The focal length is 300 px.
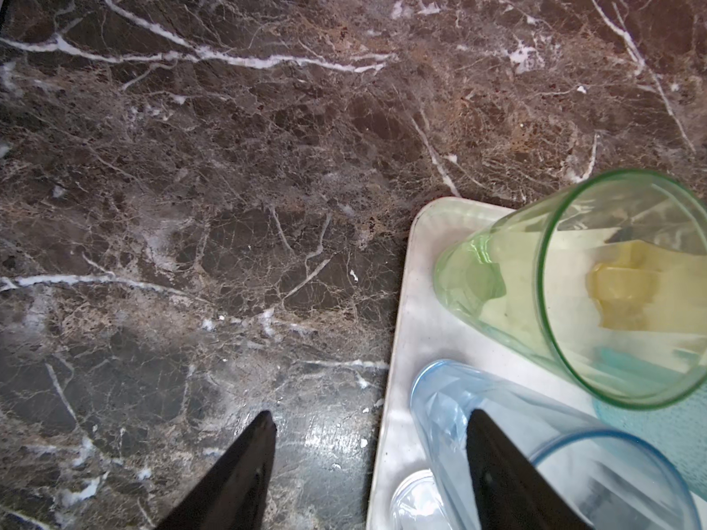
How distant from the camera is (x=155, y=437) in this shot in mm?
227

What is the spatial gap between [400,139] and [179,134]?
17.3 cm

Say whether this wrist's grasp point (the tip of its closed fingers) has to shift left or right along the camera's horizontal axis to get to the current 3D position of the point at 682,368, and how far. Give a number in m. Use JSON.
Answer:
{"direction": "right", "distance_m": 0.122}

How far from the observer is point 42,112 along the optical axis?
22.8 cm

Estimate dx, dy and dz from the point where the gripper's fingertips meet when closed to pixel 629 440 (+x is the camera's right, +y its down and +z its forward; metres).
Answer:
(0.095, 0.011, 0.008)

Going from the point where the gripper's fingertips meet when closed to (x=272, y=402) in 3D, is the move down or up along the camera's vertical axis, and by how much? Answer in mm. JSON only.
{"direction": "down", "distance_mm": 49}

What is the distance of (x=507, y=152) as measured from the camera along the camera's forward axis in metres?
0.253

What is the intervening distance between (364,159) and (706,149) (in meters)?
0.336

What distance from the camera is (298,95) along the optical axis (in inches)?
9.51

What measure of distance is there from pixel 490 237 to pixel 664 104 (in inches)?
11.43

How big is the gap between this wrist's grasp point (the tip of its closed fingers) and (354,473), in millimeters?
174

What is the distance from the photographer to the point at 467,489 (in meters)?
0.122

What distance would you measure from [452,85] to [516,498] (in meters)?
0.274

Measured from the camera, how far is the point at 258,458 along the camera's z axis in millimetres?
85

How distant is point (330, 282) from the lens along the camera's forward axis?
0.239m

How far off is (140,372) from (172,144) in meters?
0.161

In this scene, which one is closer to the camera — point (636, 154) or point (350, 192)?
point (350, 192)

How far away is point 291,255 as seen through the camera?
238 millimetres

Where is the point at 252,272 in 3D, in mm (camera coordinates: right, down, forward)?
(-77, 5, 235)

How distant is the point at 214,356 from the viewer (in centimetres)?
23.2

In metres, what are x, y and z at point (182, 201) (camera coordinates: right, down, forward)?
(-0.129, -0.046, 0.233)

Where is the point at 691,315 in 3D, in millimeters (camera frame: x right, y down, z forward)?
(137, 19, 114)

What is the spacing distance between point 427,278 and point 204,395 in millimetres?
189

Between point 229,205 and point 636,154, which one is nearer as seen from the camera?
point 229,205
